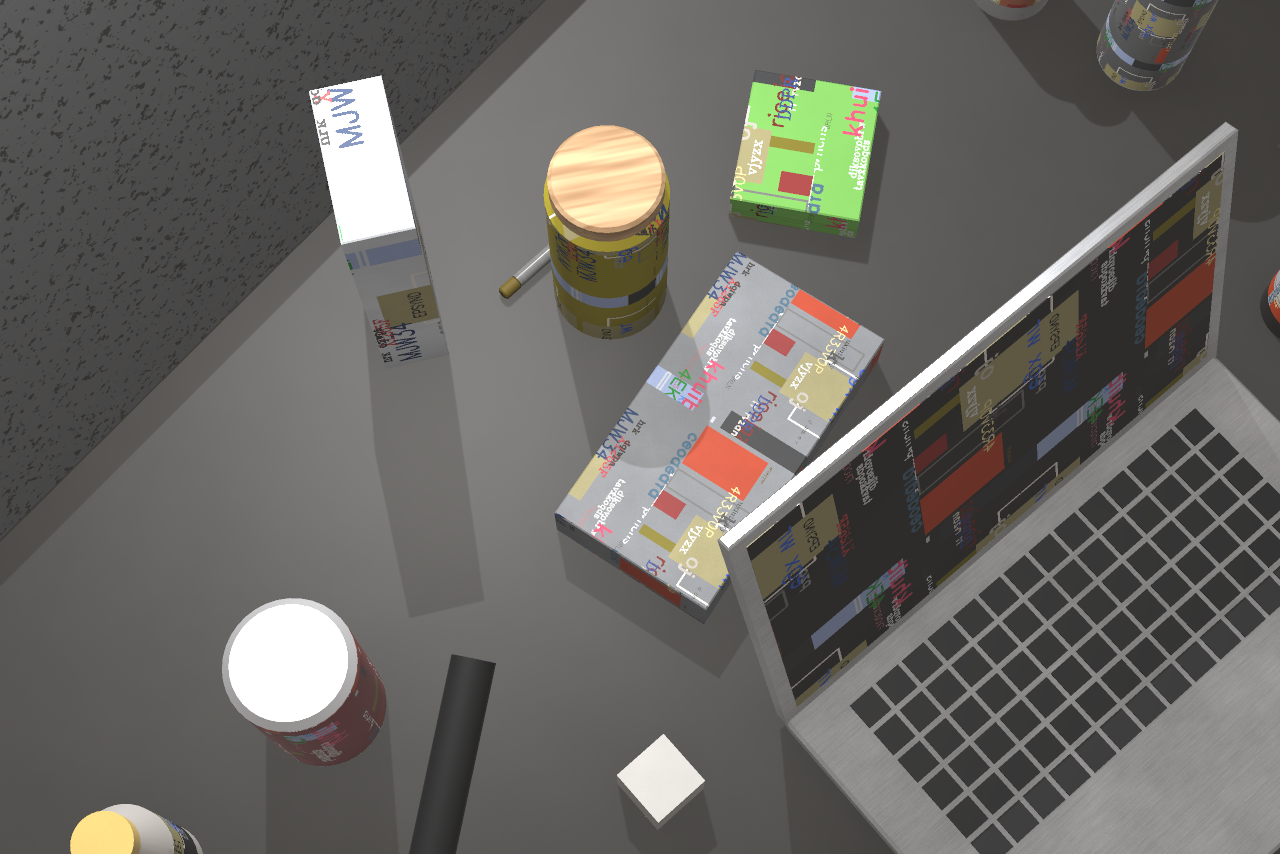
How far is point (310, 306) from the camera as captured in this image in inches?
44.33

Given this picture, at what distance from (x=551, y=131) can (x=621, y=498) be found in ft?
0.81

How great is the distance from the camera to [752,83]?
46.12 inches

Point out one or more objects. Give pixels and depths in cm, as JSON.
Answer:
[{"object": "cube", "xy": [660, 781], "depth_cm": 100.7}, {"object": "can", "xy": [304, 682], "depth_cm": 93.3}]

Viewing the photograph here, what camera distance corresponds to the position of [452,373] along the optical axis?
1.11 meters

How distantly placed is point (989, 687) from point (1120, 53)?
386 millimetres

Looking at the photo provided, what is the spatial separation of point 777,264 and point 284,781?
16.00 inches

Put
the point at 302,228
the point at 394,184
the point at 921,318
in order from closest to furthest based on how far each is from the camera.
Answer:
the point at 394,184
the point at 921,318
the point at 302,228

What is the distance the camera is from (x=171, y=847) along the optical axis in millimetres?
954

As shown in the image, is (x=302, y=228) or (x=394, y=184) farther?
(x=302, y=228)

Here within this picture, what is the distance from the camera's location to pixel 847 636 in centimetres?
101.6

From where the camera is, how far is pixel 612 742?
1.05 metres

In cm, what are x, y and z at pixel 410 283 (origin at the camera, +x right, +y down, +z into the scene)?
(-12.0, -7.5, 100.8)

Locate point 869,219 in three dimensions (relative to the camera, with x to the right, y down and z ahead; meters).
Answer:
(0.136, -0.123, 1.143)

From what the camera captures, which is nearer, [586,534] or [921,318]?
[586,534]

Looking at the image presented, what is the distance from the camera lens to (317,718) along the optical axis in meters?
0.93

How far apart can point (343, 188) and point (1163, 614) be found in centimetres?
49.7

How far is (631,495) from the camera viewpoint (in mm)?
1052
